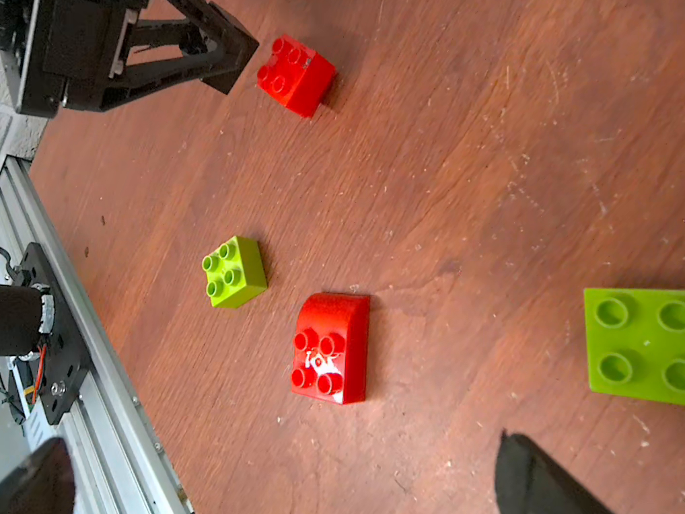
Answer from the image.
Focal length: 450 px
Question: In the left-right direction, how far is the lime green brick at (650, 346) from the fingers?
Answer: 4.4 in to the right

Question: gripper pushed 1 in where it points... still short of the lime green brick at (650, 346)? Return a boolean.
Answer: true

